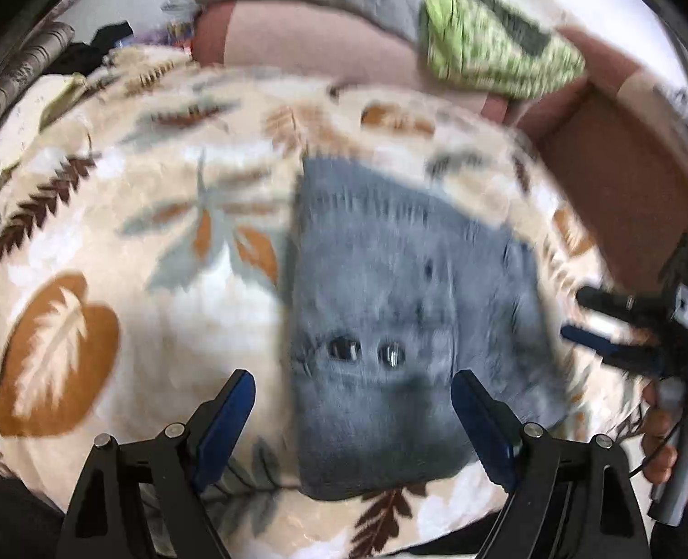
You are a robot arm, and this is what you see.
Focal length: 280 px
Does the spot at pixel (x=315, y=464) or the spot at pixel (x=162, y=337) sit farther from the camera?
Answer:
spot at pixel (x=162, y=337)
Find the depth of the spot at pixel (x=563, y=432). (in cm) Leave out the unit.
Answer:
18.0
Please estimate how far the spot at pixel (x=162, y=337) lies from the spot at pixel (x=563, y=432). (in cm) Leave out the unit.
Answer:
34.7
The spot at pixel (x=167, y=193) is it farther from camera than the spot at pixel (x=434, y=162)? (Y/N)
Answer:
N.
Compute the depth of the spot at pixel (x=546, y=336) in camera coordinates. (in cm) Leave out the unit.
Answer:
21.0
